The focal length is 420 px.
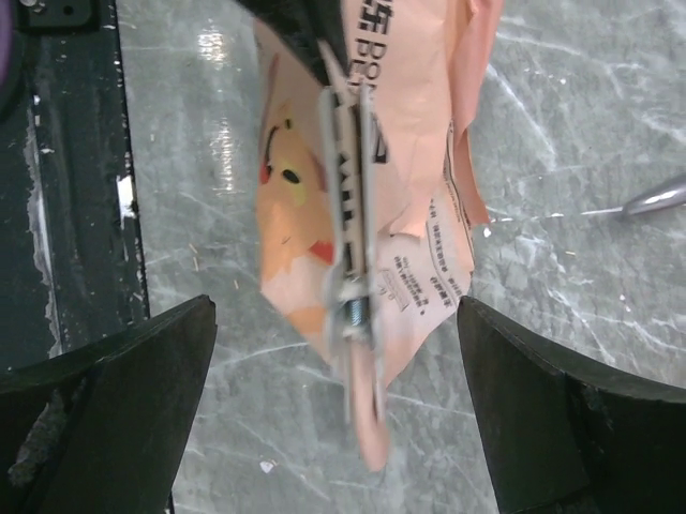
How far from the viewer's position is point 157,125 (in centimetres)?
30.0

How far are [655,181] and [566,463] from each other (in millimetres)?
333

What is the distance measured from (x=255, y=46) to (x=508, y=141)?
0.199 meters

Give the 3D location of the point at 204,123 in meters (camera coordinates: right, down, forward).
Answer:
(-0.106, -0.094, 0.302)

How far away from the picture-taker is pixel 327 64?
0.141 metres

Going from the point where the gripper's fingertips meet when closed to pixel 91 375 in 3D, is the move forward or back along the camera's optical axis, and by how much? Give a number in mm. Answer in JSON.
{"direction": "back", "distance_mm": 69}

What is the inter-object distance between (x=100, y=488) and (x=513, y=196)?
1.005 ft

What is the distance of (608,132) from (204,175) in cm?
30.6

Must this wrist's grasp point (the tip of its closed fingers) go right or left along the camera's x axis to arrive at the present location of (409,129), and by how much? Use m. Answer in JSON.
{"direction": "right", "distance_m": 0.032}

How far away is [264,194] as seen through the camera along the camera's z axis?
22.0cm

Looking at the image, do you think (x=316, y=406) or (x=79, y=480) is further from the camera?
(x=316, y=406)

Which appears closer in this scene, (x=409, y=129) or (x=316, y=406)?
(x=409, y=129)

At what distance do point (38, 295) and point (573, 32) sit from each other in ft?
1.437

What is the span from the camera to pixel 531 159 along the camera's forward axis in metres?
0.318

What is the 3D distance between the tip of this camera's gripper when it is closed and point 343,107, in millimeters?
68

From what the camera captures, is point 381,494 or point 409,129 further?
point 381,494

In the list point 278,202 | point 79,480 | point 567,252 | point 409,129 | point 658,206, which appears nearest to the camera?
point 79,480

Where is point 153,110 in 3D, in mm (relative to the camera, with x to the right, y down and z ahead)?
(-141, -103, 299)

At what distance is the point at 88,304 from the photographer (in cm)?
30.2

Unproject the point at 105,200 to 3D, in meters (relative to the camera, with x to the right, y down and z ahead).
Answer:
(-0.176, -0.039, 0.300)

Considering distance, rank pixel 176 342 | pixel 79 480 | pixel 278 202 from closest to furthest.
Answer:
1. pixel 79 480
2. pixel 176 342
3. pixel 278 202

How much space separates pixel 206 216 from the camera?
0.306 meters

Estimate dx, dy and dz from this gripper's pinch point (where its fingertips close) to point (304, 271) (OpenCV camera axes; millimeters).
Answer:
(-18, -10, 62)

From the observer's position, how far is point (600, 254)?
1.068 ft

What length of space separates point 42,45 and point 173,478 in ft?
1.041

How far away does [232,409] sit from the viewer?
0.315 meters

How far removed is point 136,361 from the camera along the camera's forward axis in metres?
0.096
